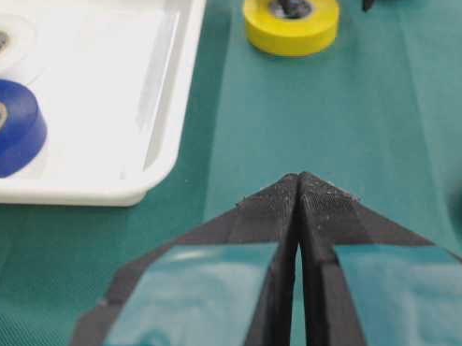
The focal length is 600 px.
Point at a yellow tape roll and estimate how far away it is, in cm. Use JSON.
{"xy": [276, 34], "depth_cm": 43.2}
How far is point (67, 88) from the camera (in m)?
0.418
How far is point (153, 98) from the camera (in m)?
0.413
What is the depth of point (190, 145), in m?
0.383
